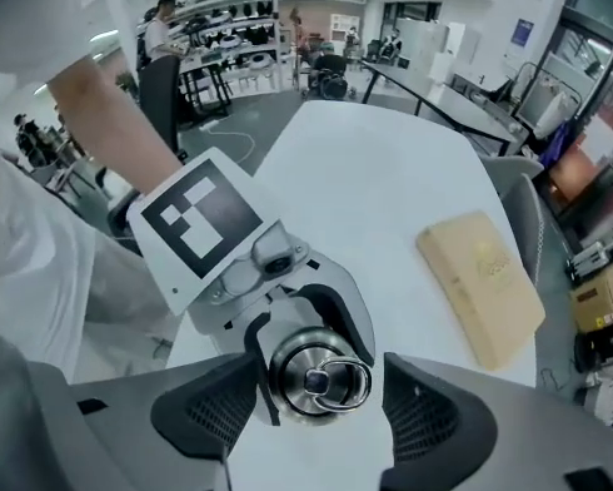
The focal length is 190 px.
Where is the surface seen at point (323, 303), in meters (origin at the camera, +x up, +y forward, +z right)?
(-0.052, 0.162, 0.015)

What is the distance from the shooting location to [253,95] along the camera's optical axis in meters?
2.58

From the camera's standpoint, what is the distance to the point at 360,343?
140 millimetres

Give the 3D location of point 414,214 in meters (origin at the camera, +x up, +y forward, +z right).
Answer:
(0.059, 0.316, 0.197)

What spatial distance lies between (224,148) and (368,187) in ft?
6.29

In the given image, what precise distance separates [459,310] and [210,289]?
299mm

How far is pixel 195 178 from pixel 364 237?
244mm

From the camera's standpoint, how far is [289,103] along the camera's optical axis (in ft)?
7.59

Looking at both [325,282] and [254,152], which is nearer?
[325,282]

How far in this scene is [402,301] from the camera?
0.24 m

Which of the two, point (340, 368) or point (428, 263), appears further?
point (428, 263)

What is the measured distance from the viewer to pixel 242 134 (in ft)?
6.19

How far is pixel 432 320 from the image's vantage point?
0.721 feet

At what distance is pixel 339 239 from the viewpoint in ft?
0.95

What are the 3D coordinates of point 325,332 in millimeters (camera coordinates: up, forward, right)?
(-57, 115, 13)

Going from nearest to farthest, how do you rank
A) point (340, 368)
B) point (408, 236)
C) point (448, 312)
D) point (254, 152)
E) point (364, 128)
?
1. point (340, 368)
2. point (448, 312)
3. point (408, 236)
4. point (364, 128)
5. point (254, 152)

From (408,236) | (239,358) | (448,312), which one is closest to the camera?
(239,358)

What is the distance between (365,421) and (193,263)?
24.6 centimetres

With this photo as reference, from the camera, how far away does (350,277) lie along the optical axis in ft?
0.50

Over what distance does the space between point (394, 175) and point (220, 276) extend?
1.274 ft

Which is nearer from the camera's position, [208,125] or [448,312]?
[448,312]

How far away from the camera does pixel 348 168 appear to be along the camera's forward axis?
1.243 feet

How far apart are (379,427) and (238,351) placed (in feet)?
0.64
